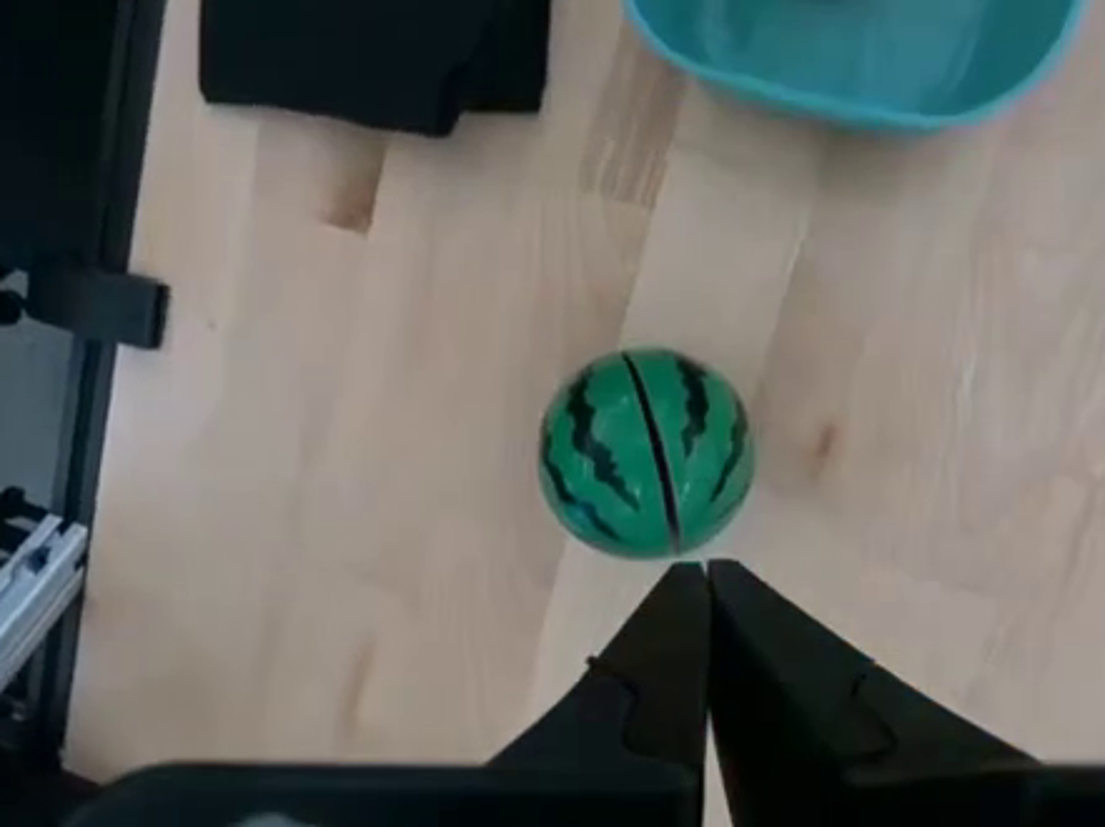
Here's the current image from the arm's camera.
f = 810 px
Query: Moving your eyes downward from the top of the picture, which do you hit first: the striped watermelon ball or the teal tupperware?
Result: The teal tupperware
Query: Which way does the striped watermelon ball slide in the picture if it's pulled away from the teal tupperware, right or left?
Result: Left
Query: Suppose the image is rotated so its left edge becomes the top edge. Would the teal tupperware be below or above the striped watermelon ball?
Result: Below
